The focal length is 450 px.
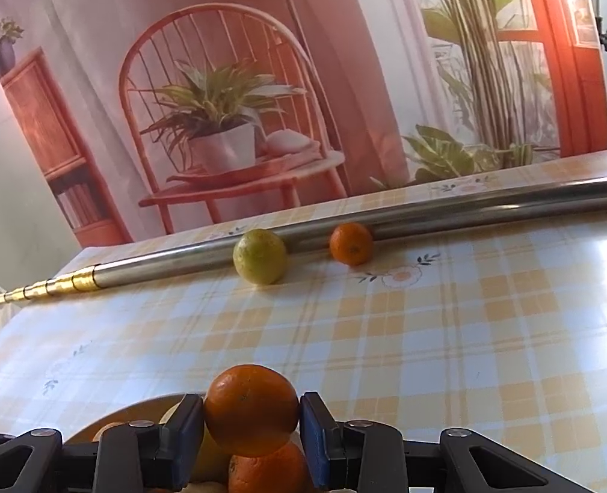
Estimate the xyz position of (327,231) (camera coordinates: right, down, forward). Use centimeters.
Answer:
(2.1, -1.3, 39.8)

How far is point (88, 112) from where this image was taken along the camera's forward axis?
877 mm

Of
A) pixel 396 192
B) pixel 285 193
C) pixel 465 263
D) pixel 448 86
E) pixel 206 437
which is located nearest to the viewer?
pixel 206 437

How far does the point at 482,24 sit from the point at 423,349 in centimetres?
58.6

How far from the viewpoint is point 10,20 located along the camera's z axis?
787mm

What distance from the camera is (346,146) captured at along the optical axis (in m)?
0.804

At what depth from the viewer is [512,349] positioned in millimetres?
240

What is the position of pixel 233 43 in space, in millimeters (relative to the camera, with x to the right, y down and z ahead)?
(-114, -365, 741)

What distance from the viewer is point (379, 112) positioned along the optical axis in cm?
75.5

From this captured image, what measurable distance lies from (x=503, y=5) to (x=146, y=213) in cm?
84.1

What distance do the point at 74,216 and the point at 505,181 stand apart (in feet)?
3.237

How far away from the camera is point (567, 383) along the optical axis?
0.665 ft

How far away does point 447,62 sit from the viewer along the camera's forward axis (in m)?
0.669

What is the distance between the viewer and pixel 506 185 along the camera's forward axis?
1.403ft

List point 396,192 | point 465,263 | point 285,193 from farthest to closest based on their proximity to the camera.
point 285,193, point 396,192, point 465,263

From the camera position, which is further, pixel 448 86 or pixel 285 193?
pixel 285 193

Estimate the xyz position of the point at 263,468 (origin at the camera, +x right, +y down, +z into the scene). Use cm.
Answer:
(-1.5, 9.4, 17.4)

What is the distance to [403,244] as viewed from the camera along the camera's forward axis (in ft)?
1.249

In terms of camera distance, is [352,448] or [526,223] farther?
[526,223]

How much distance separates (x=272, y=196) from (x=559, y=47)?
1.989ft

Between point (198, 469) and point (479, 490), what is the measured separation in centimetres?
16.4

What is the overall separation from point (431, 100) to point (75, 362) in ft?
2.142
